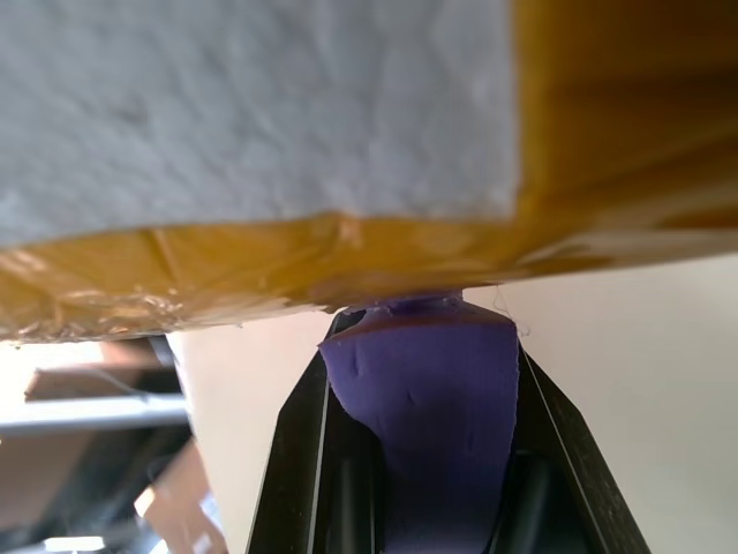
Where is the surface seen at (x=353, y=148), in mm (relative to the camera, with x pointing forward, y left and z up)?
(41, 1, 12)

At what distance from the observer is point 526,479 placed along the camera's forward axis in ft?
0.200

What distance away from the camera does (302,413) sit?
6.8 cm

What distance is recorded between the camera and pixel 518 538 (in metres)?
0.058

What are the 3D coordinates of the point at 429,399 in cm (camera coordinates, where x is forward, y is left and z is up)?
(6.1, -0.8, -1.6)

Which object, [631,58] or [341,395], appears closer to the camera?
[631,58]

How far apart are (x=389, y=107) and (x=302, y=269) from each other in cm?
2.3

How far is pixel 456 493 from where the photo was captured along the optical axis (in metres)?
0.063

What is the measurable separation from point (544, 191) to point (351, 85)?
0.021 metres

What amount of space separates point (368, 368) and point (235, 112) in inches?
1.44

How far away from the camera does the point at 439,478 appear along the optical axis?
0.206ft

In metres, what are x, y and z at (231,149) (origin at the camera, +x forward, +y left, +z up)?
(0.041, 0.012, 0.011)

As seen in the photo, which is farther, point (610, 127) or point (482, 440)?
point (482, 440)

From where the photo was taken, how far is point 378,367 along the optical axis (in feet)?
0.201

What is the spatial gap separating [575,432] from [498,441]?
0.012 metres

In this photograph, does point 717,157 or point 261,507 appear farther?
point 261,507

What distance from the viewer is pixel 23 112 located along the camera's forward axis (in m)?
0.038

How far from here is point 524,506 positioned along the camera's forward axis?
0.197 ft

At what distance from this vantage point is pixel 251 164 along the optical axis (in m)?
0.042

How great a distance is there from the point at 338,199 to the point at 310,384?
0.037 meters

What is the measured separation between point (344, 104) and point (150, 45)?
1.6 cm
